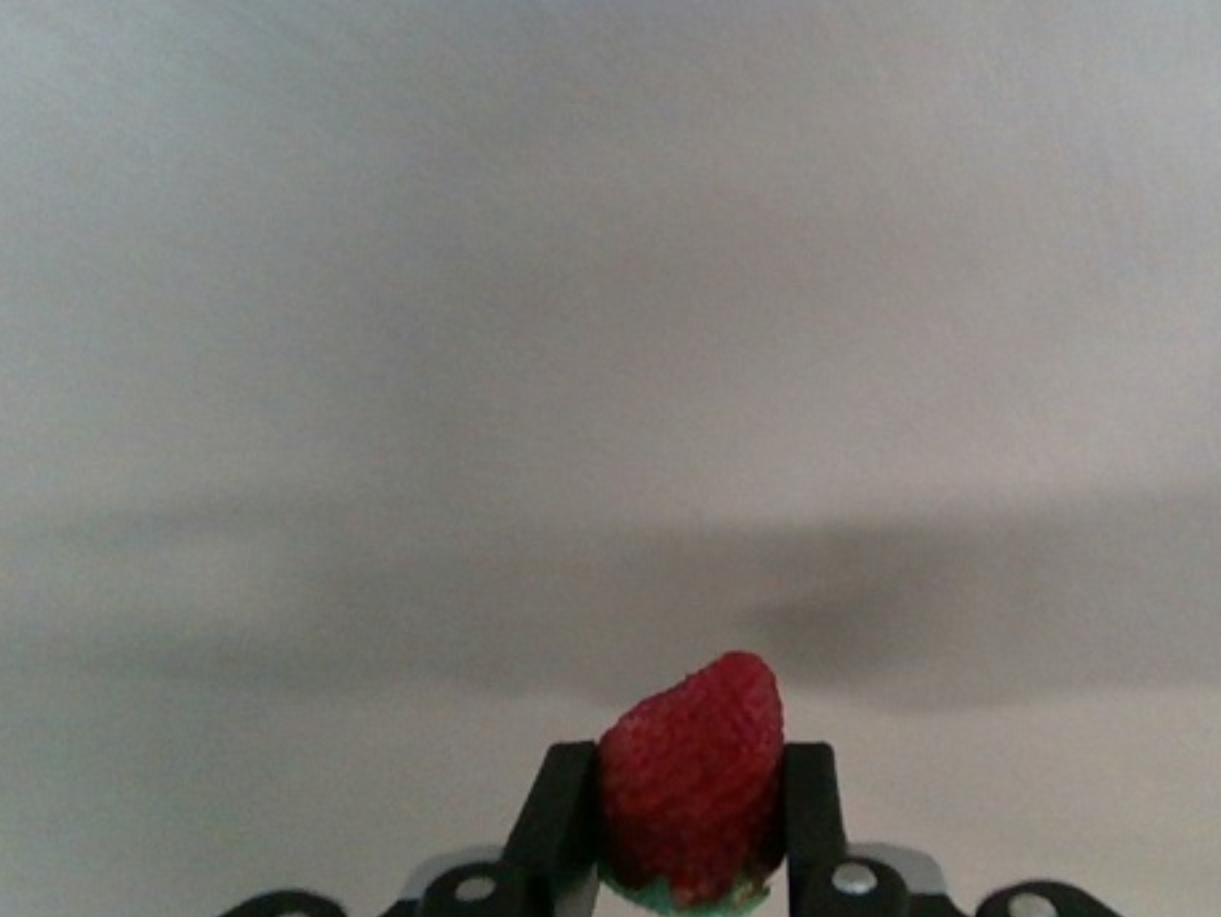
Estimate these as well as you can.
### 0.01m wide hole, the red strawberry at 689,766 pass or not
No.

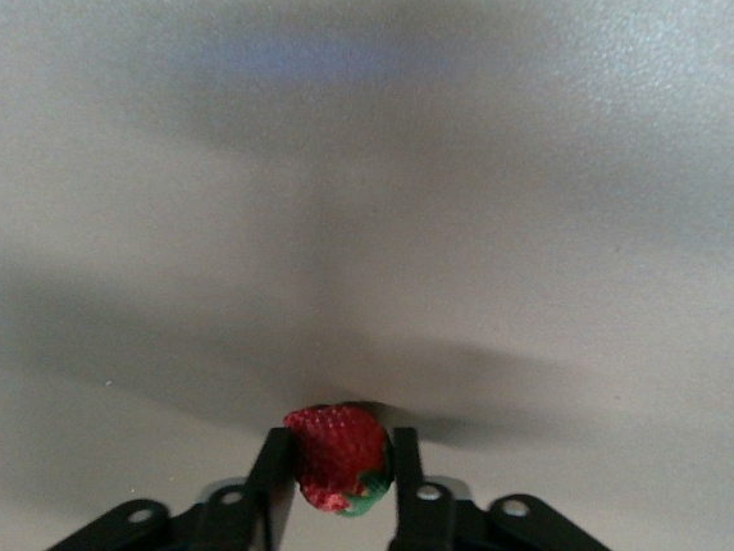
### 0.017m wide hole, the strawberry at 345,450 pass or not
No.

